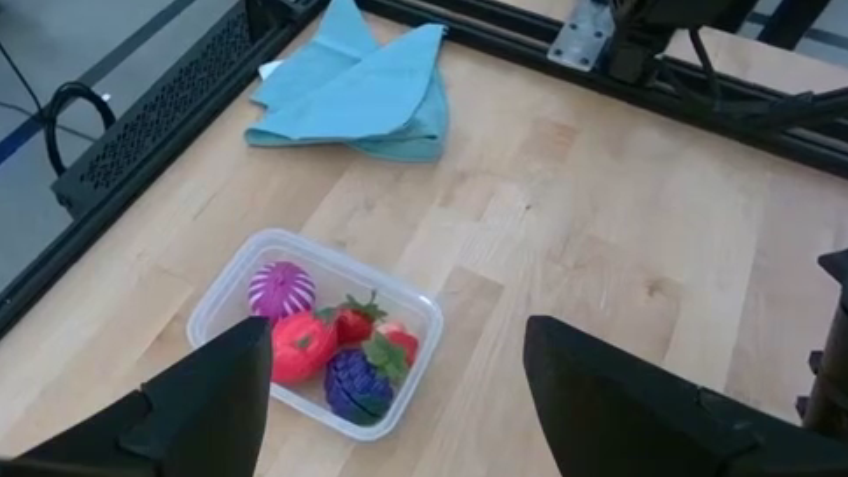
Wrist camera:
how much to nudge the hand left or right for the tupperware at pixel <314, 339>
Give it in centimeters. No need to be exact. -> 4 cm left
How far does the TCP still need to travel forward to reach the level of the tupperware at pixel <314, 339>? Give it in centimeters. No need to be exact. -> 28 cm
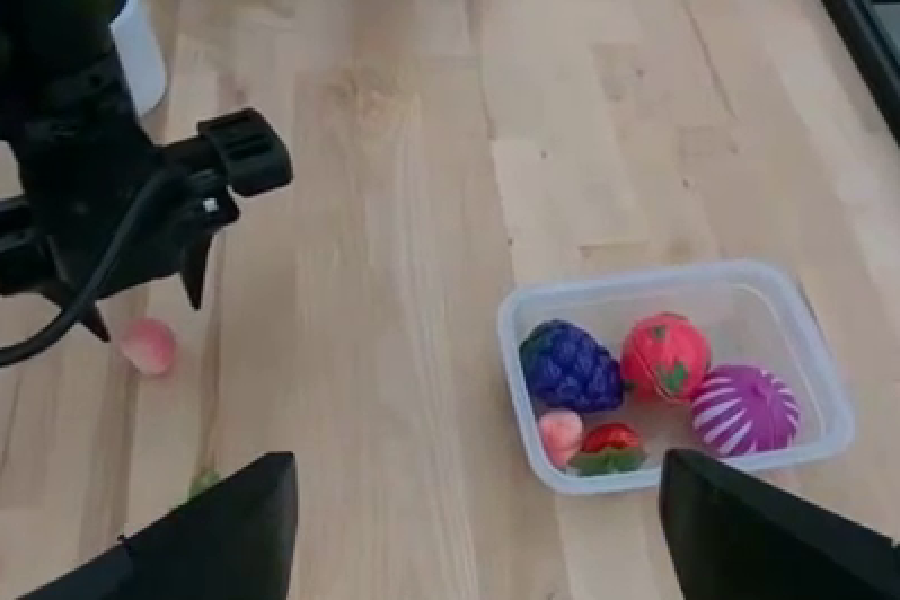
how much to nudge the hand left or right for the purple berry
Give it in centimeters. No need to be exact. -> 8 cm right
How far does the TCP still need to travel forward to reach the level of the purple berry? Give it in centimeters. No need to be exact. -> 27 cm
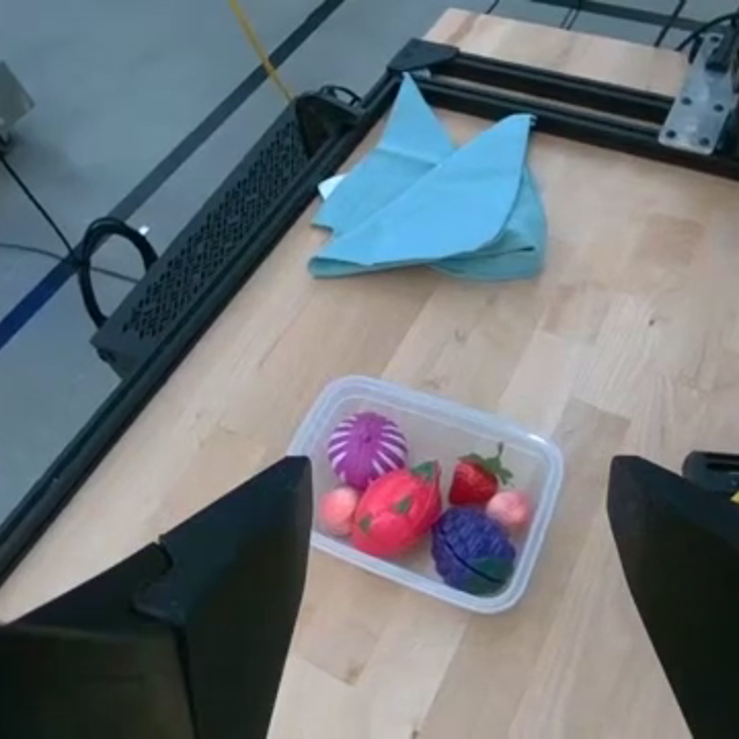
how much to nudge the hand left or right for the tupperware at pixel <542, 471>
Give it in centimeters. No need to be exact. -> 8 cm right
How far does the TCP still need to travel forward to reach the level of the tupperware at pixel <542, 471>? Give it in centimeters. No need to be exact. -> 30 cm
